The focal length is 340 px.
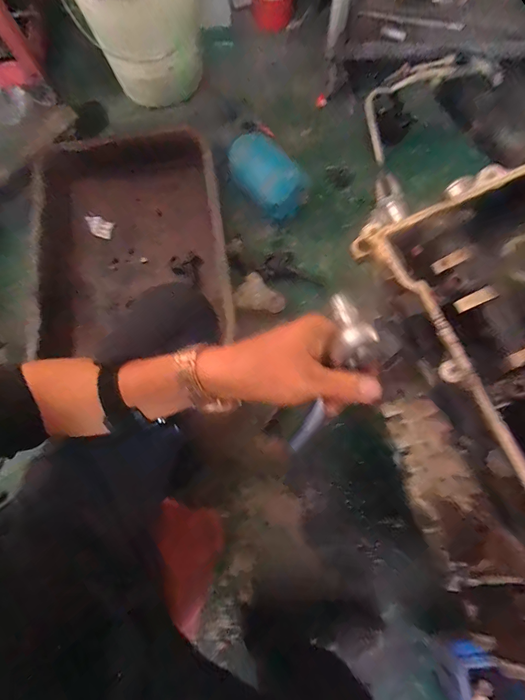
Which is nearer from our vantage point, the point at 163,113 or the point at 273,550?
the point at 273,550

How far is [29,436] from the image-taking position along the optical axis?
1.126ft

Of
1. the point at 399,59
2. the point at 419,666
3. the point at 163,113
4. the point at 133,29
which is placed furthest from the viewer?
the point at 163,113

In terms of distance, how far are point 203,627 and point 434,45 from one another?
1.423 metres

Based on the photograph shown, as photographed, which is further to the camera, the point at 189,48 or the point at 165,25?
the point at 189,48

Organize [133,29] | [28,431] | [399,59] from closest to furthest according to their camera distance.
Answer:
[28,431], [133,29], [399,59]

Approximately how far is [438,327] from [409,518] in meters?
0.560

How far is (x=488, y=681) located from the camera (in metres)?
0.582

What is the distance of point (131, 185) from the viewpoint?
0.917m

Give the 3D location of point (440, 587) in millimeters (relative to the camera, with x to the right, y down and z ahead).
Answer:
(325, 434, 628)

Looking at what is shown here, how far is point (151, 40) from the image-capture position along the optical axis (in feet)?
2.706

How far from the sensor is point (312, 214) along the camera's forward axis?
0.876 metres

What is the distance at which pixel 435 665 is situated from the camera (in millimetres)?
629

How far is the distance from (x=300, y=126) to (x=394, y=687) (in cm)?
132.8

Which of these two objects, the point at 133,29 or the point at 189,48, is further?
the point at 189,48

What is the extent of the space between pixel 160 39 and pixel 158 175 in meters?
0.300

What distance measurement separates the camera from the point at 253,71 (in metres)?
1.019

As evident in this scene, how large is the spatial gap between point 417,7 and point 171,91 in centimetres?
67.5

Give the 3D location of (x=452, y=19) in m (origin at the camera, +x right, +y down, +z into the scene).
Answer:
(0.479, -0.833, 0.866)

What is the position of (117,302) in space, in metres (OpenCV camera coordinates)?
(-0.384, -0.127, 0.914)

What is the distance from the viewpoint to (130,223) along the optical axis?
0.948m

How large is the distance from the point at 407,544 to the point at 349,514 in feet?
0.386

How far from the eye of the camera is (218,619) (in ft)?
2.178
